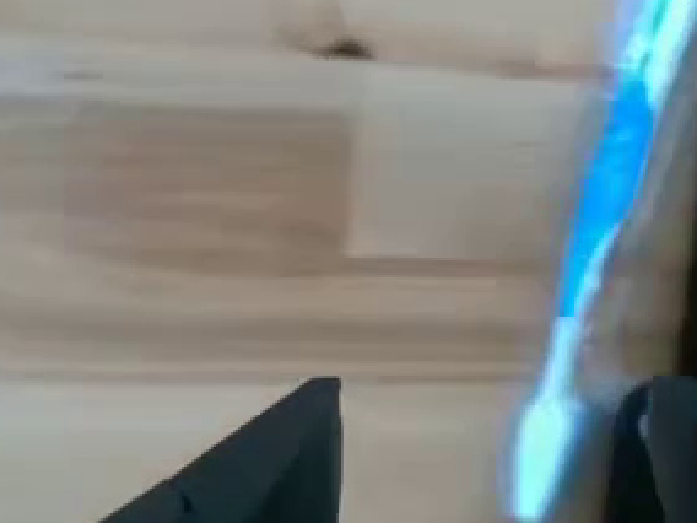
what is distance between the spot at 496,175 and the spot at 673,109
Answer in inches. Looks like 1.9 inches.
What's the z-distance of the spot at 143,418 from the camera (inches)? Its depth is about 7.6 inches.
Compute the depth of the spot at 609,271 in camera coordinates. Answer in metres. The camera is 0.198 metres from the spot at 609,271.
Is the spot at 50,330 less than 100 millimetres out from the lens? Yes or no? No
